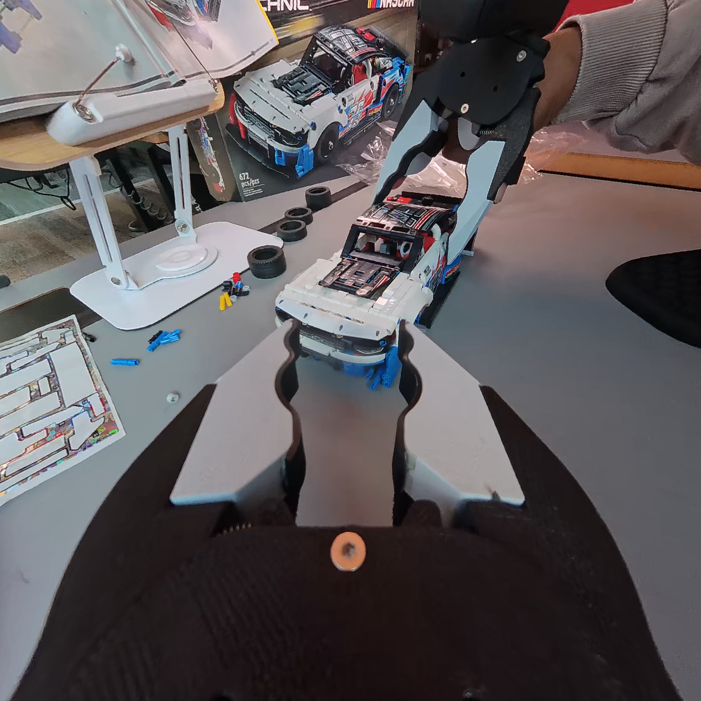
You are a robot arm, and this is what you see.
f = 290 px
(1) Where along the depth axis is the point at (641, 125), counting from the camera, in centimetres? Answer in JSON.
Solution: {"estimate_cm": 23.8}
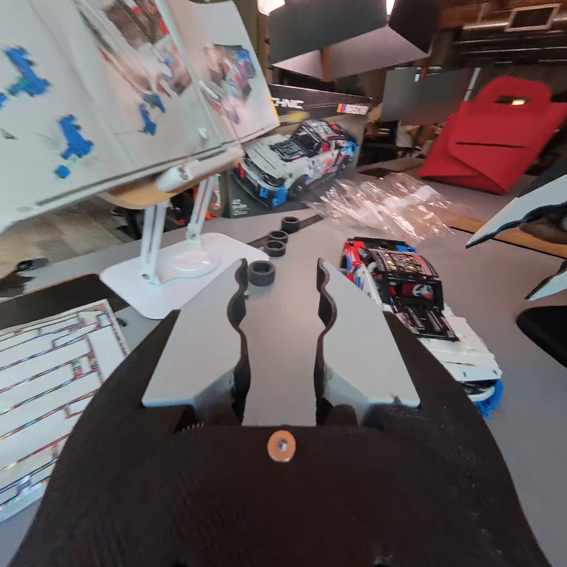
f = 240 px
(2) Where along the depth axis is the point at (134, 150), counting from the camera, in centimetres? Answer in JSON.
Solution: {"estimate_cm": 18.1}
